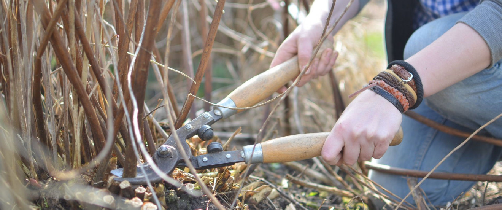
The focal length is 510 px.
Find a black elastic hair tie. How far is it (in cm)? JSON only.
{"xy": [414, 78], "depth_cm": 68.6}
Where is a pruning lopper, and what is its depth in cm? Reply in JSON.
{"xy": [230, 158], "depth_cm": 66.6}
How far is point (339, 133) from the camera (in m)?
0.66
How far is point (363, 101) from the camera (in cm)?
67.0
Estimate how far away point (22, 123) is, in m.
0.63
